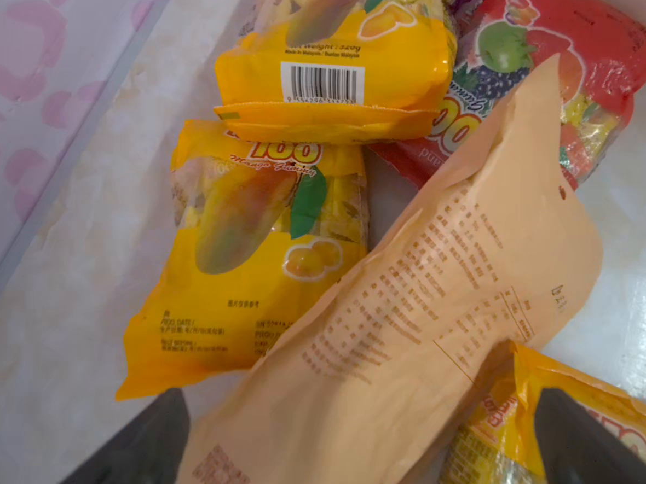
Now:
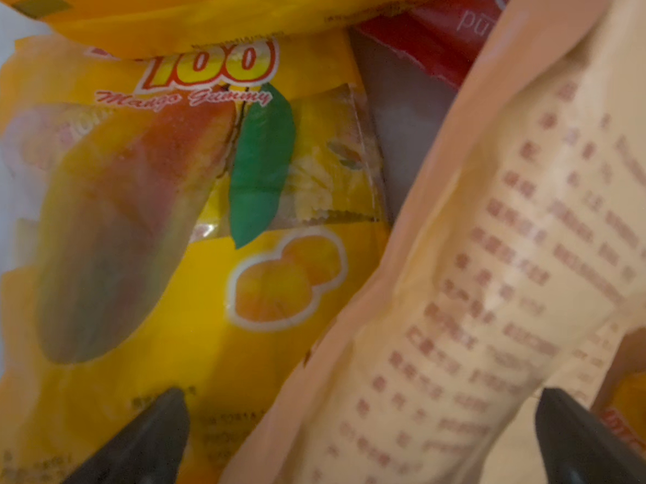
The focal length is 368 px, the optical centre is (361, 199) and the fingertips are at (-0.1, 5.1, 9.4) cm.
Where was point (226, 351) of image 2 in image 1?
[279, 286]
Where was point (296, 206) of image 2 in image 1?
[322, 227]
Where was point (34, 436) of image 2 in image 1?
[182, 305]
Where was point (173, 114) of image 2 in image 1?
[266, 172]
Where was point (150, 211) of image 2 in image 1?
[253, 214]
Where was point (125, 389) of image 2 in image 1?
[228, 293]
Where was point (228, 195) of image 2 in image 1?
[289, 215]
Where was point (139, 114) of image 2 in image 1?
[248, 169]
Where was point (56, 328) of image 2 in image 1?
[204, 256]
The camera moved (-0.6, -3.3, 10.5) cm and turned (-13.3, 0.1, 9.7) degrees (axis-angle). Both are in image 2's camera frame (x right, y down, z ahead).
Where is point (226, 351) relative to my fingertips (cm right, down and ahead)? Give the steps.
In image 1: (279, 286)
Lens distortion: small
With the camera's turn undone = (279, 286) rotated by (13.3, -0.1, -9.7) degrees = (289, 212)
Disparity in y = 212 - 351 = -139 px
Pixels from centre = 212 - 199 = 13 px
Depth = (focal length × move down - pixels from centre × move ahead) / disparity = (368 × (-3.3) - 13 × 10.5) / (-139) = (-1214.4 - 136.5) / (-139) = -1350.9 / (-139) = 9.7 cm
Right of the camera ≈ -3.6 cm
Down from the camera ≈ 3.8 cm
Offset = (right, down, depth) - fingertips = (-3.6, 3.8, 9.7) - (-0.1, 5.1, 9.4) = (-3.5, -1.3, 0.3) cm
Between the fingers? maybe
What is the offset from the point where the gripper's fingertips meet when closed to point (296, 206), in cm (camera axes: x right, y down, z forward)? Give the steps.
In image 1: (322, 227)
Lens distortion: small
With the camera's turn undone = (322, 227) rotated by (13.3, -0.1, -9.7) degrees = (319, 148)
Disparity in y = 148 - 206 = -58 px
Pixels from centre = 148 - 199 = -51 px
Depth = (focal length × move down - pixels from centre × move ahead) / disparity = (368 × (-3.3) - (-51) × 10.5) / (-58) = (-1214.4 - (-535.5)) / (-58) = -678.9 / (-58) = 11.7 cm
Right of the camera = (x - centre x) × depth / focal length = (296 - 361) × 11.7 / 368 = -2.1 cm
Down from the camera = (y - centre y) × depth / focal length = (206 - 199) × 11.7 / 368 = 0.2 cm
Offset = (right, down, depth) - fingertips = (-2.1, 0.2, 11.7) - (-0.1, 5.1, 9.4) = (-2.0, -4.9, 2.3) cm
Between the fingers? no
